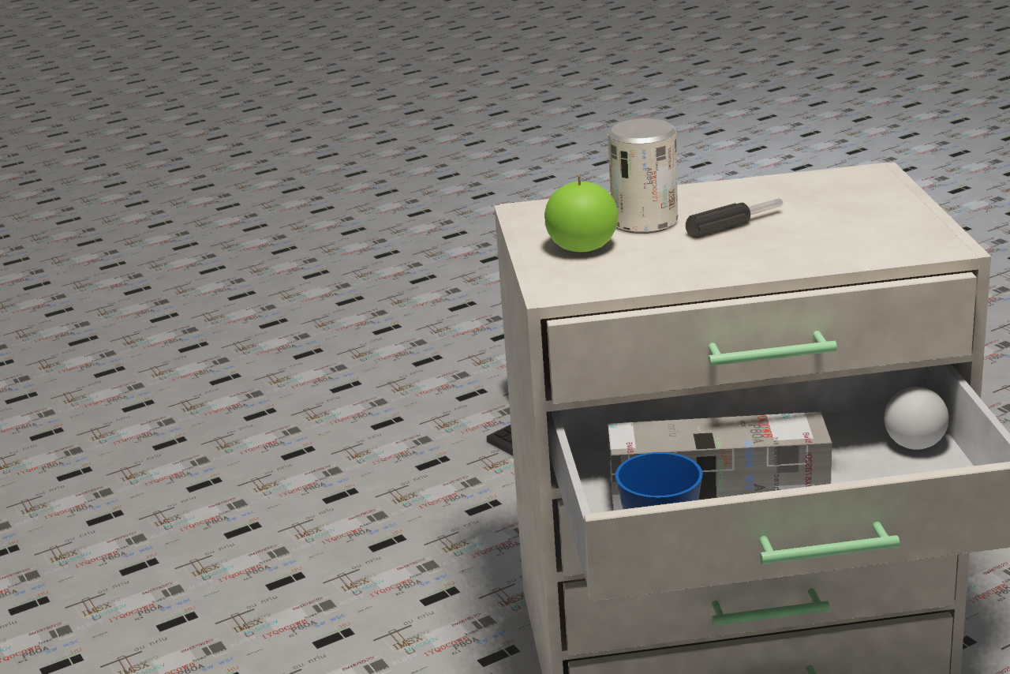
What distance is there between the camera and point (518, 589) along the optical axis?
208.2cm

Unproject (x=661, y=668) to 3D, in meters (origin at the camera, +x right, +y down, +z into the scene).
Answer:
(0.176, 0.373, 1.780)

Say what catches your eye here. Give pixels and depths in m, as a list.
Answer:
- screwdriver [725, 217]: 1.713 m
- ball [916, 417]: 1.651 m

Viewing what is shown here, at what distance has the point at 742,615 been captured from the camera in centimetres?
172.0

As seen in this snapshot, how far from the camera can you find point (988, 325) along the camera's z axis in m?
2.676

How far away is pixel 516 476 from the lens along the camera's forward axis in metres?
1.973

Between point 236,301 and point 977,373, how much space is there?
1652mm

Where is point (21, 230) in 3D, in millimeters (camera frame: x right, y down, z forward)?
(-1037, -229, 3391)

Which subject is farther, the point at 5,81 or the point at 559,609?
the point at 5,81

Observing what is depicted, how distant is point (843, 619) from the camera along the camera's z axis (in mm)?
1781

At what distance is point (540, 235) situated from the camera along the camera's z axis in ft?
5.739

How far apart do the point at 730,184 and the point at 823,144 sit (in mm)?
1758

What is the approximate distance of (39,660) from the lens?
79.31 inches

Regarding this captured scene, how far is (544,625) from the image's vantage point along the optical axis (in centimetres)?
180.2

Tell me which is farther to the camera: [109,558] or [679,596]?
[109,558]

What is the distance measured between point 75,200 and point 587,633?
216.6cm

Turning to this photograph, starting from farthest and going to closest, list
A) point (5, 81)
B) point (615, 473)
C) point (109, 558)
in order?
point (5, 81) > point (109, 558) > point (615, 473)

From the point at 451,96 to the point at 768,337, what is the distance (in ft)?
8.299
